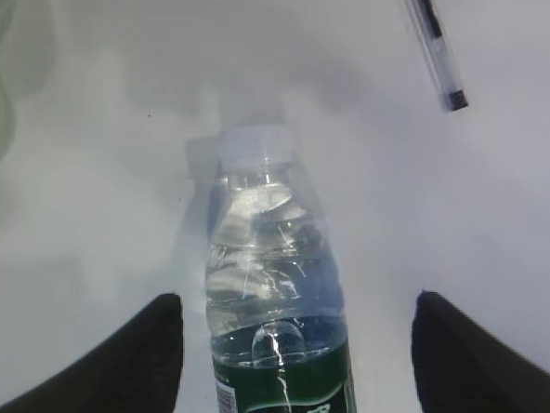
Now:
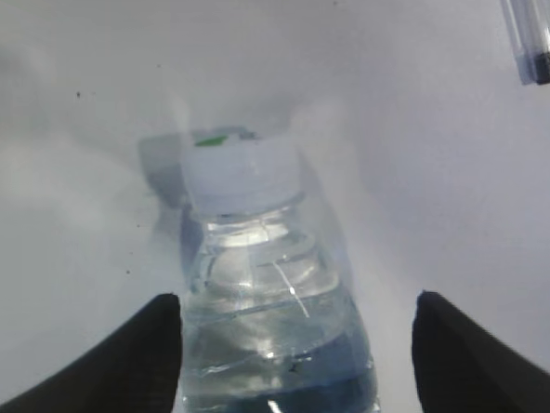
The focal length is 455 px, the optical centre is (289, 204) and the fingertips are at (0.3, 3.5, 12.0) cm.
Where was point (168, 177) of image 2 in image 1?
[203, 166]
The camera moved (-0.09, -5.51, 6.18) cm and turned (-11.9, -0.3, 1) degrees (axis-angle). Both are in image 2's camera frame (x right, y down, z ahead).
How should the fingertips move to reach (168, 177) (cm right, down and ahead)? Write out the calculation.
Same point in image 1: (203, 166)
Lens distortion: small
Corrected for the turn = (203, 166) rotated by (11.9, 0.3, -1) degrees = (201, 69)
Parallax in y = 69 - 177 = -108 px
Pixels from centre = 69 - 204 = -135 px
Depth = (focal length * move down - pixels from centre * move ahead) / parallax = (455 * (-5.51) - (-135) * 6.18) / (-108) = (-2507.05 - (-834.3)) / (-108) = -1672.75 / (-108) = 15.5 cm
Right of the camera = (x - centre x) * depth / focal length = (168 - 289) * 15.5 / 455 = -4.1 cm
Down from the camera = (y - centre y) * depth / focal length = (177 - 204) * 15.5 / 455 = -0.9 cm
Offset = (right, down, depth) - fingertips = (-4.1, -0.9, 15.5) - (0.3, 3.5, 12.0) = (-4.4, -4.4, 3.5) cm
Would the fingertips close on that exact spot? no
